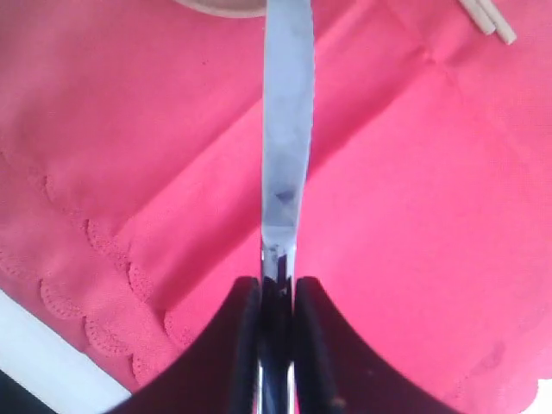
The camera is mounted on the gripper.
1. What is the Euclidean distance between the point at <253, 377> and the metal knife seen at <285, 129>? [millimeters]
It comes to 56mm.
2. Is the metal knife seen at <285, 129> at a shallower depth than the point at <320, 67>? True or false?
true
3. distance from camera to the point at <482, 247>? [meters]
Close to 0.278m.
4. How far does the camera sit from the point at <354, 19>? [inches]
I'd say 10.2in.
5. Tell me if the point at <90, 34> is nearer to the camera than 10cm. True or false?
false
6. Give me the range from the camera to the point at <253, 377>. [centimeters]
Approximately 9.6cm.
